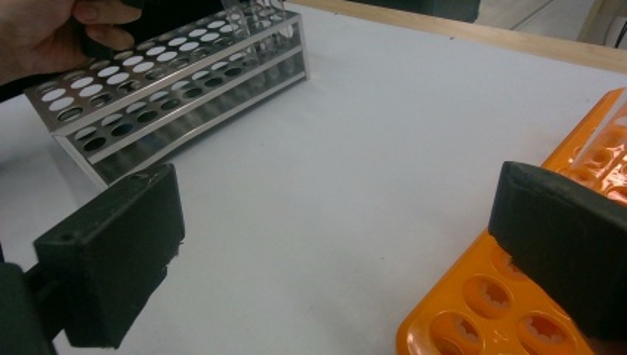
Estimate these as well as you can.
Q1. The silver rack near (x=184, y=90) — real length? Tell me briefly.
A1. Around 23.9 cm, longest side.

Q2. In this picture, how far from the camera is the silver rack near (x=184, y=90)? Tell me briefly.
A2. It's about 29.9 cm away.

